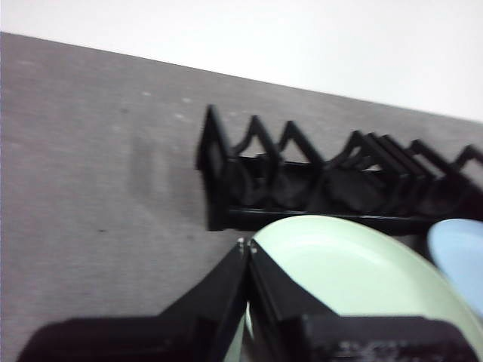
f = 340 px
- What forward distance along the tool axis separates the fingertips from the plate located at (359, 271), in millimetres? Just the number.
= 161
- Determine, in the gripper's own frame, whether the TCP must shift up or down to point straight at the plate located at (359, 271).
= down
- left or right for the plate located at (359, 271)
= right
